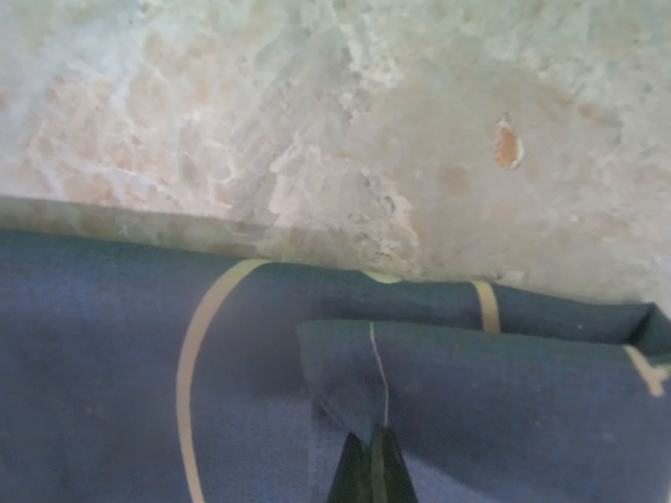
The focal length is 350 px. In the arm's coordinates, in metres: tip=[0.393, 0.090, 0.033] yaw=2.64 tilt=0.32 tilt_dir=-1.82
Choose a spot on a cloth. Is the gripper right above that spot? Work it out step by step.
Cloth: pixel (33, 341)
Spot straight below the gripper: (378, 397)
Offset right in the picture ≈ -0.104 m
Offset up in the picture ≈ 0.018 m
Picture right, in the arm's axes = (cos(yaw), sin(yaw)) = (cos(2.64), sin(2.64)) = (-0.877, 0.481)
Picture up, in the arm's axes = (-sin(yaw), cos(yaw)) = (-0.481, -0.877)
Move = offset right * picture right + offset up * picture up = -0.104 * (-0.877, 0.481) + 0.018 * (-0.481, -0.877) = (0.083, -0.066) m
Target = tip + move = (0.393, 0.090) + (0.083, -0.066) = (0.476, 0.024) m
Length of the move = sqrt(0.083^2 + (-0.066)^2) = 0.106 m
Lined up (within 0.02 m)? 0.106 >= 0.02, so no
